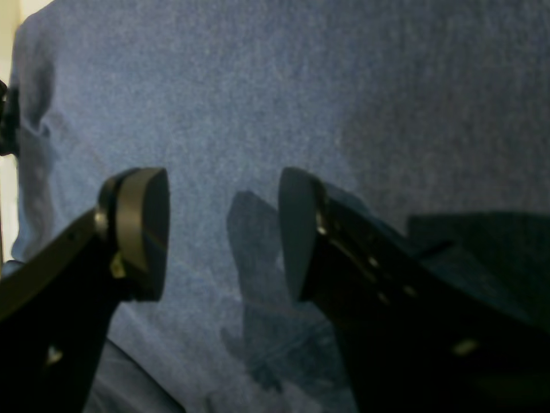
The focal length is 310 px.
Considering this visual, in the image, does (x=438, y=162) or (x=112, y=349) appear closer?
(x=438, y=162)

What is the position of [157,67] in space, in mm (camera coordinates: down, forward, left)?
(-82, 178, 70)

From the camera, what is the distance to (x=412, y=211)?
0.389 ft

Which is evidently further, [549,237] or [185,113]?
[185,113]

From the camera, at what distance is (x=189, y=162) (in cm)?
17.0

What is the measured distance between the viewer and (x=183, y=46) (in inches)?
6.53

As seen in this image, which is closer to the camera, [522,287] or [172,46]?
[522,287]

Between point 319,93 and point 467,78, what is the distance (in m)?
0.049

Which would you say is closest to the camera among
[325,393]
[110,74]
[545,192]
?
[545,192]

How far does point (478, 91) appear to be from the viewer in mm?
105

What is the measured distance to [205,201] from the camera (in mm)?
167

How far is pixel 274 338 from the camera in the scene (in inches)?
5.96

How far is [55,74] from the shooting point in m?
0.238

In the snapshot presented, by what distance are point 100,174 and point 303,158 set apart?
0.145 m

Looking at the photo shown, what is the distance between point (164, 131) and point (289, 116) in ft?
0.271

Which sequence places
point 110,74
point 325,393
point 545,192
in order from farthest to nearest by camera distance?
point 110,74 > point 325,393 > point 545,192

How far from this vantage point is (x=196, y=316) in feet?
0.581

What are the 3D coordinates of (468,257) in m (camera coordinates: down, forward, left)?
(0.017, 0.112, -0.063)

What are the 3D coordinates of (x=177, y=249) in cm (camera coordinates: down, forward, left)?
(2.5, 18.1, 5.8)

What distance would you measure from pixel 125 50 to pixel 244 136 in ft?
0.372

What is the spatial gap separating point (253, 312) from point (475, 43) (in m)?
0.137

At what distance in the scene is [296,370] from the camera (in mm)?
148

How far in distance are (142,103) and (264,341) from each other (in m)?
0.155
